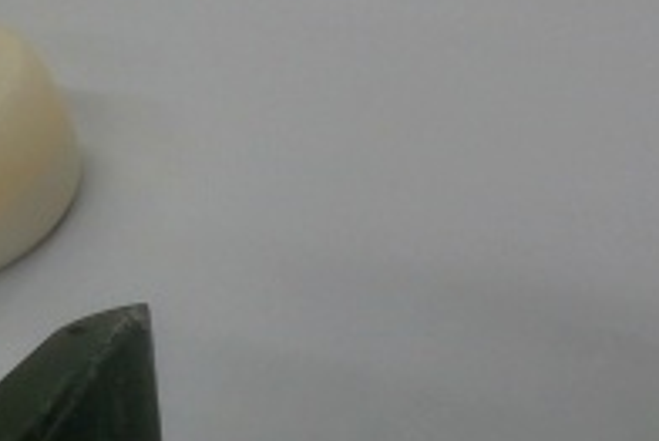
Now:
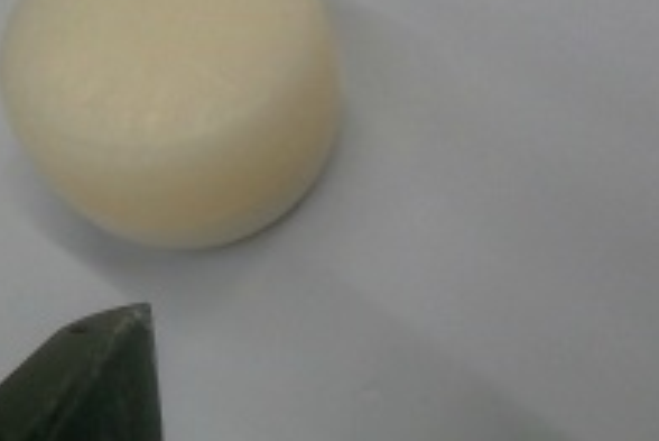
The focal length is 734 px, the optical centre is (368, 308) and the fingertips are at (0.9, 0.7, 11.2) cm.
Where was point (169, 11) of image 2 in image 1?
out of view
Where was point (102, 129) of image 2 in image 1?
out of view
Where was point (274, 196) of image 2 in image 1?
[24, 207]
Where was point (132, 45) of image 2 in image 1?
out of view
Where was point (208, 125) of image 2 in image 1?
out of view
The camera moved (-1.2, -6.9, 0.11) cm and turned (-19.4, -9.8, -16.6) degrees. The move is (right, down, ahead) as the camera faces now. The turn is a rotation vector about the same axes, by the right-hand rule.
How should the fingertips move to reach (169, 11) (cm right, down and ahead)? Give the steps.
In image 1: out of view, so can't triangulate
Estimated depth ≈ 13.8 cm
Right of the camera = (x - centre x) × depth / focal length = (169 - 368) × 13.8 / 734 = -3.7 cm
Down from the camera = (y - centre y) × depth / focal length = (11 - 308) × 13.8 / 734 = -5.6 cm
From the fingertips = (right, down, depth) - fingertips = (-3.7, -5.6, 13.8) - (0.9, 0.7, 11.2) = (-4.6, -6.3, 2.6) cm
Would closing now pinch that exact spot? no
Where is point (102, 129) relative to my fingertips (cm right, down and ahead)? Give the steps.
In image 1: out of view, so can't triangulate
Estimated depth ≈ 13.0 cm
Right of the camera = (x - centre x) × depth / focal length = (102 - 368) × 13.0 / 734 = -4.7 cm
Down from the camera = (y - centre y) × depth / focal length = (129 - 308) × 13.0 / 734 = -3.2 cm
From the fingertips = (right, down, depth) - fingertips = (-4.7, -3.2, 13.0) - (0.9, 0.7, 11.2) = (-5.6, -3.9, 1.8) cm
Would closing now pinch that exact spot? no
